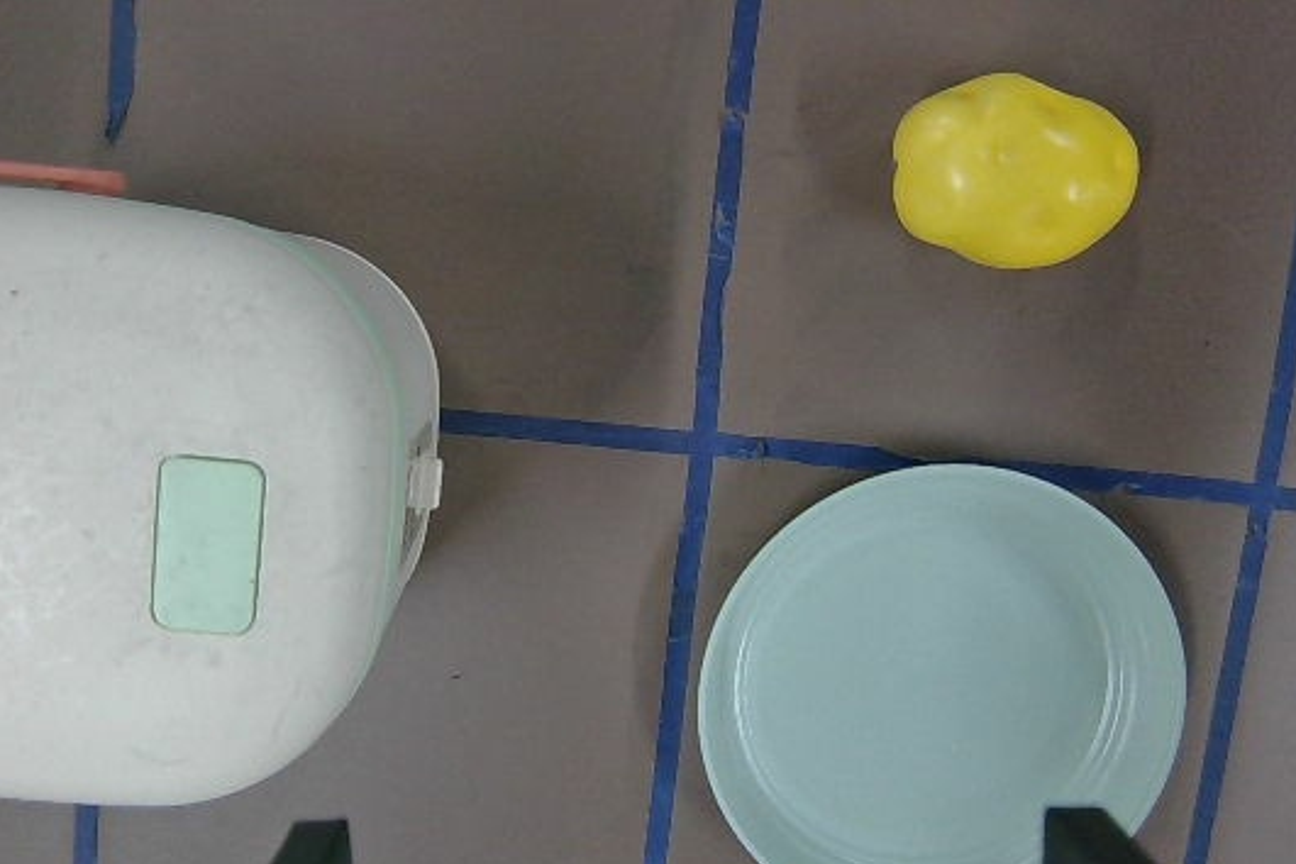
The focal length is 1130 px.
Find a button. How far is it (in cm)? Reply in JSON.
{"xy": [206, 499], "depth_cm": 27.9}
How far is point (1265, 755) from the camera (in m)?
0.489
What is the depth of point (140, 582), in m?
0.281
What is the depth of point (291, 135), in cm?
44.8
